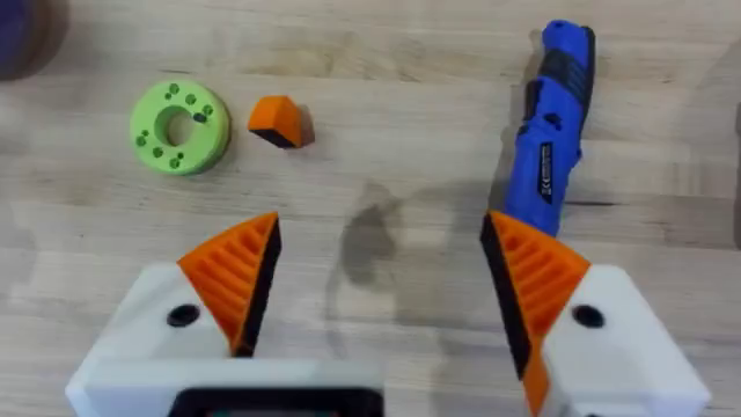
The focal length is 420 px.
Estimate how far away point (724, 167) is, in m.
0.378
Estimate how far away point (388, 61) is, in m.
0.400
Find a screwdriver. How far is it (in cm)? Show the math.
Location: (555, 133)
Opposite edges: (523, 119), (580, 134)
Apparent size = sqrt((580 - 523)^2 + (134 - 119)^2) = 59 px
True size ≈ 4.7 cm
Distance = focal length * true size / apparent size = 420 * 4.7 / 59 = 33.5 cm
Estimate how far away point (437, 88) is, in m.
0.397
